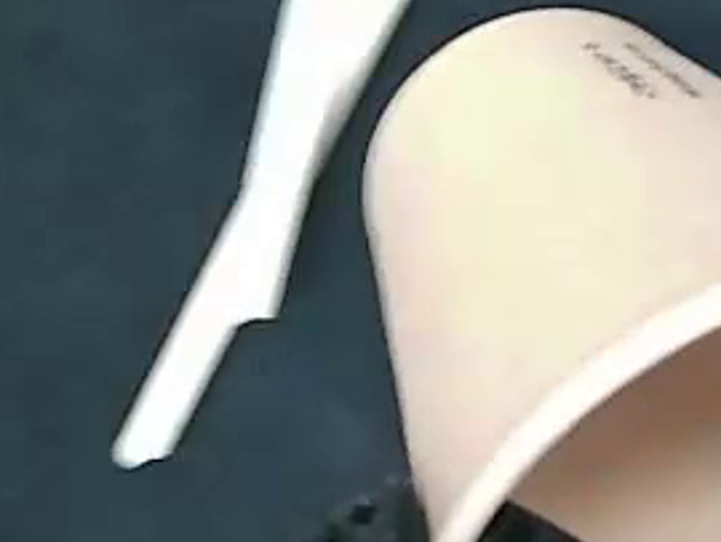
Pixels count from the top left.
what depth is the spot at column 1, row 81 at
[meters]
0.191
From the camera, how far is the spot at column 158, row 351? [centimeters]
20.6
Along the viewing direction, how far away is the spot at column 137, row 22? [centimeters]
18.9
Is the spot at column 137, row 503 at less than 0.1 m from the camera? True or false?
false
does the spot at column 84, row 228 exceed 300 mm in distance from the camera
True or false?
false
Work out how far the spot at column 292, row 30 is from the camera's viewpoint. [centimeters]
19.0
